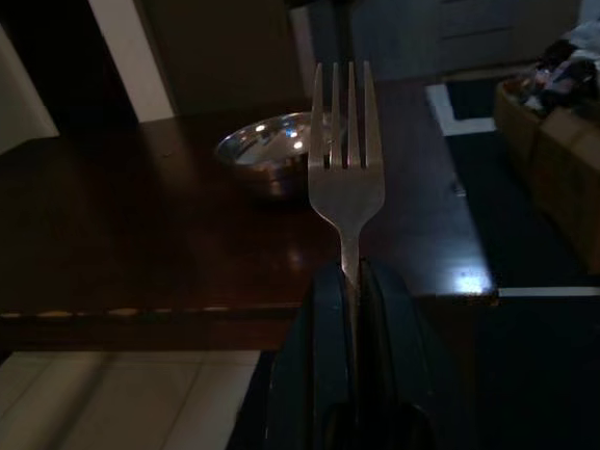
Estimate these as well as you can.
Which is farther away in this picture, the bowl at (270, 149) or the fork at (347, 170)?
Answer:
bowl
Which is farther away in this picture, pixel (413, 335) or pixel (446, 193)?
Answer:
pixel (446, 193)
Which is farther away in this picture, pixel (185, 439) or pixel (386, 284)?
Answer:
pixel (185, 439)
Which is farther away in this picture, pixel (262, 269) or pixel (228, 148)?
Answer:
pixel (228, 148)
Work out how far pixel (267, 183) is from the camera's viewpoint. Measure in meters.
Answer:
0.433
